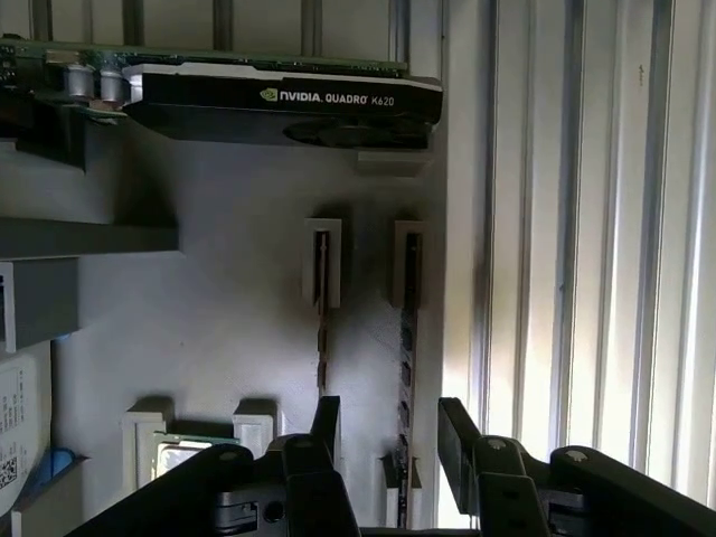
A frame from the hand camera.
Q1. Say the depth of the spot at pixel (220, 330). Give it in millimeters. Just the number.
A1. 197

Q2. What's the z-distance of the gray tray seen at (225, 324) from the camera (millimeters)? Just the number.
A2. 197

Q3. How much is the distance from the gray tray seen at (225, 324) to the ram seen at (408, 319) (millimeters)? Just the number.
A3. 81

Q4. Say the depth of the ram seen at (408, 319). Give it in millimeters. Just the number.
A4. 185

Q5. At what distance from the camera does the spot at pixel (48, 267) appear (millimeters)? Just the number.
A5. 174

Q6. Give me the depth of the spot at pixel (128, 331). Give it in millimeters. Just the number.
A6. 195

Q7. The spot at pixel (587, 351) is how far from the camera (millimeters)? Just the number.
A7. 208

